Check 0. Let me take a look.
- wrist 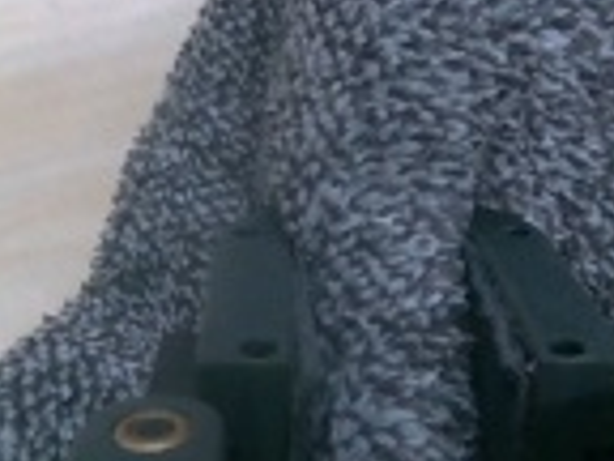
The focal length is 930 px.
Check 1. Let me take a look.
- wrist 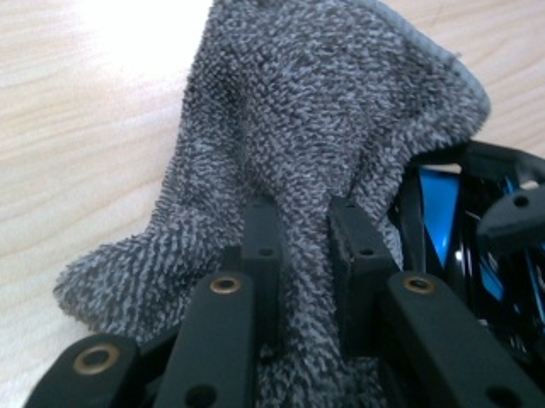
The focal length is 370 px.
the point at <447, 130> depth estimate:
10 cm
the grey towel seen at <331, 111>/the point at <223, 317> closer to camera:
The point at <223, 317>
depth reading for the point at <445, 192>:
11 cm
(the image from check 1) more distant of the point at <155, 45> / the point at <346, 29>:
The point at <155, 45>
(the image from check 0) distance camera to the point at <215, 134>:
13 cm
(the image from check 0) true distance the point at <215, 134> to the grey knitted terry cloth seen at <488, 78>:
4 cm
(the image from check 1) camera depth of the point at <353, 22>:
10 cm
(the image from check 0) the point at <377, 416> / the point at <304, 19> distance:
5 cm
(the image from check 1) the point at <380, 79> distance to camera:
10 cm
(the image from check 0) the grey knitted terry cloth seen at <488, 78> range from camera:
10 cm
